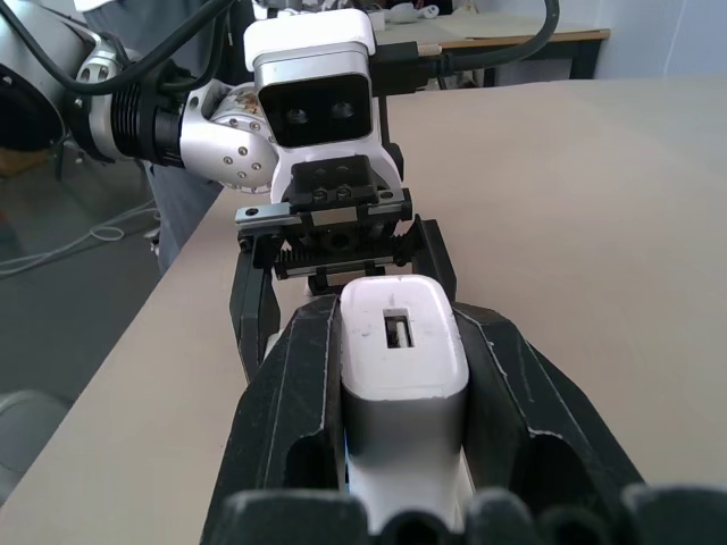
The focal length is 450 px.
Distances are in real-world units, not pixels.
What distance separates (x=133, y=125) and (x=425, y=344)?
0.814ft

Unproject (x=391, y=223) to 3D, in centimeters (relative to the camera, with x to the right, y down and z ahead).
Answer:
(1.4, -2.0, 18.4)

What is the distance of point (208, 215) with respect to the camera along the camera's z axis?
0.34 metres

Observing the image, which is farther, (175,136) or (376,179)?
(175,136)

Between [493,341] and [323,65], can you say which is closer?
[493,341]

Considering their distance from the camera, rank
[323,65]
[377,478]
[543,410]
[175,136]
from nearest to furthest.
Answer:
[543,410], [377,478], [323,65], [175,136]

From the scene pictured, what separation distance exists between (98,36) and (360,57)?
199 millimetres

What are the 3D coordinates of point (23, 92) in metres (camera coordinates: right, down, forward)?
(-0.178, -0.096, 0.236)

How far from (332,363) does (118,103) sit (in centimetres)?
25.0

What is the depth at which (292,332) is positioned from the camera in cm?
7.8

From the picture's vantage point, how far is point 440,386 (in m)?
0.07

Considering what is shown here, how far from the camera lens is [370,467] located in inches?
3.20

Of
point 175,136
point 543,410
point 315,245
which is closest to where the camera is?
point 543,410

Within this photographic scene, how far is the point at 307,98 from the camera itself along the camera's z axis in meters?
0.16

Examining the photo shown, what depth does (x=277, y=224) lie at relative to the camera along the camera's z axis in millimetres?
179

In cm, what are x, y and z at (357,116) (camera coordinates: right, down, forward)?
(0.0, -5.8, 16.6)

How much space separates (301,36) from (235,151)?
4.95 inches

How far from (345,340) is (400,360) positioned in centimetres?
1.1

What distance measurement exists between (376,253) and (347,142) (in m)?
0.05

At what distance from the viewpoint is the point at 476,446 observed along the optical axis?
0.247 ft

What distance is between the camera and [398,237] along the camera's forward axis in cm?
19.5

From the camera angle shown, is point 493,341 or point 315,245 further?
point 315,245

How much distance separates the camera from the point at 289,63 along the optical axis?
0.15 m
